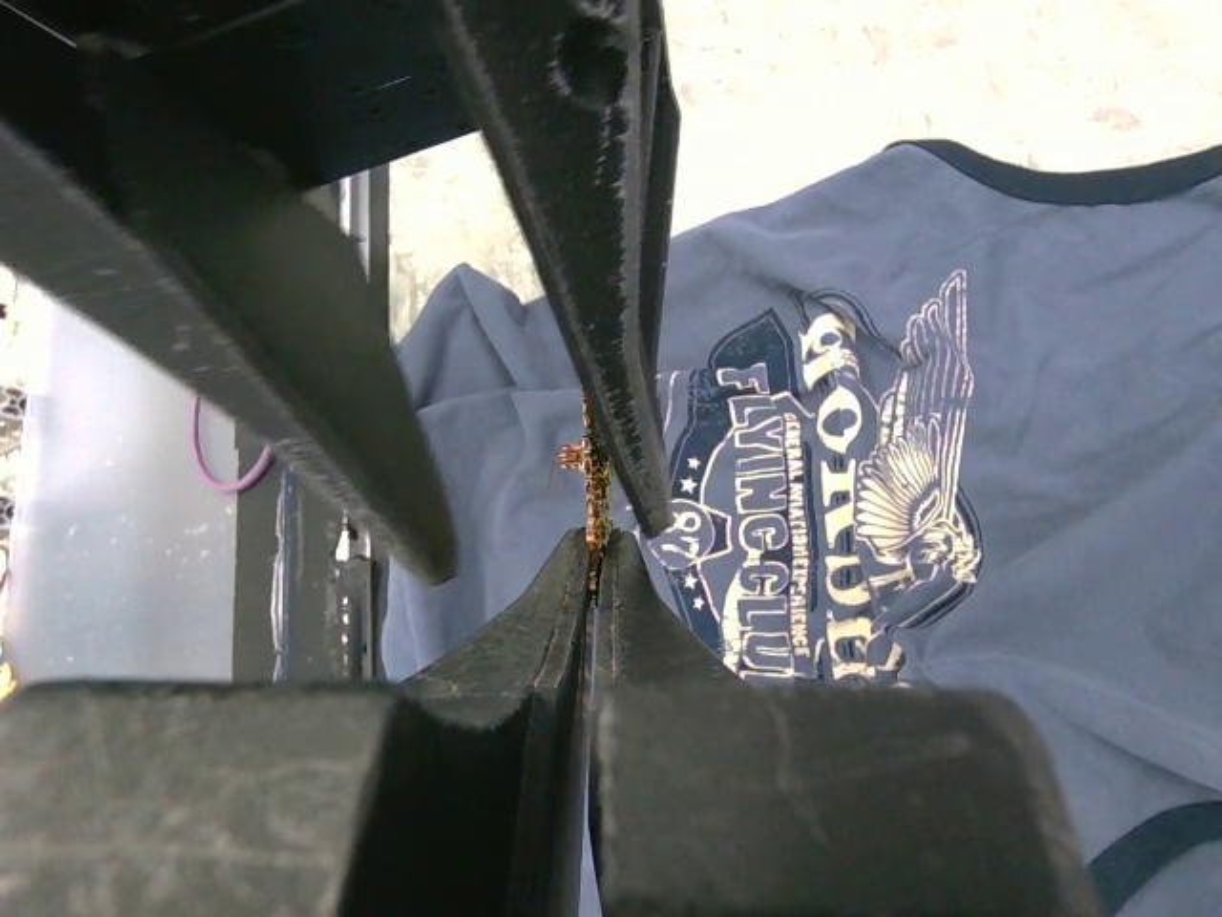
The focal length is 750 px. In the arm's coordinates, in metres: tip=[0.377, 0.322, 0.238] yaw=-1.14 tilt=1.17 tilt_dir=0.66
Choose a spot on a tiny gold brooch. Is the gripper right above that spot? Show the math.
Tiny gold brooch: at (594, 501)
Going straight down, the gripper lands at: (848, 595)
Offset right in the image ≈ 0.008 m (measured parallel to the ground, though from here the point appears left of the landing spot)
Offset up in the image ≈ 0.006 m
Image right, in the arm's axes = (cos(yaw), sin(yaw)) = (cos(-1.14), sin(-1.14)) = (0.418, -0.909)
Image up, in the arm's axes = (-sin(yaw), cos(yaw)) = (0.909, 0.418)
Move = offset right * image right + offset up * image up = 0.008 * (0.418, -0.909) + 0.006 * (0.909, 0.418) = (0.009, -0.005) m
New position = tip + move = (0.377, 0.322) + (0.009, -0.005) = (0.386, 0.317) m
Distance to move = sqrt(0.009^2 + (-0.005)^2) = 0.010 m
Lined up (within 0.02 m)? 0.010 < 0.02, so yes
